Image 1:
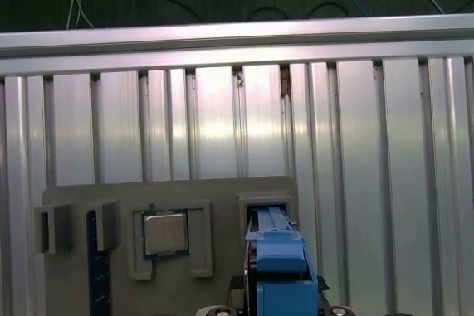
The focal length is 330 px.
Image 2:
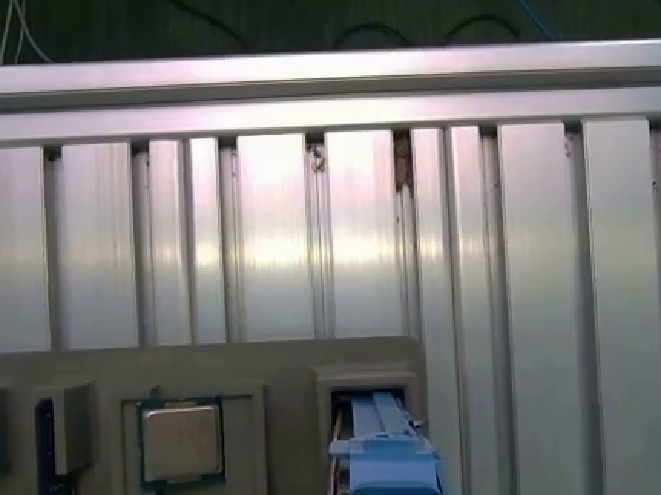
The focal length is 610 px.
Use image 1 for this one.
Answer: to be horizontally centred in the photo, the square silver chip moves right.
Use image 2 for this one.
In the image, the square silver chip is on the left.
